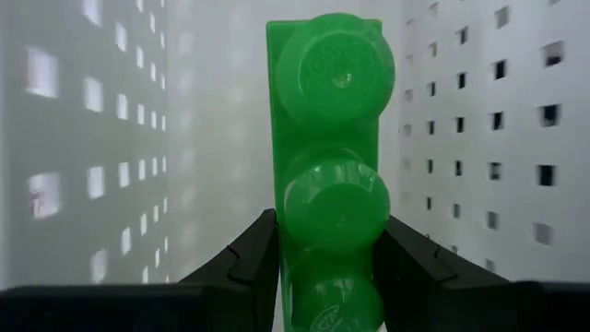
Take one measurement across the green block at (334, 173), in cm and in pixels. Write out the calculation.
Real size ≈ 2.9 cm
Opposite edges: (274, 176), (375, 171)
Apparent size = √((375 - 274)² + (176 - 171)²) = 101 px
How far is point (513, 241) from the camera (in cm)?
10.7
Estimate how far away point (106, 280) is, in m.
0.083
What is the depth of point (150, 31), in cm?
12.4
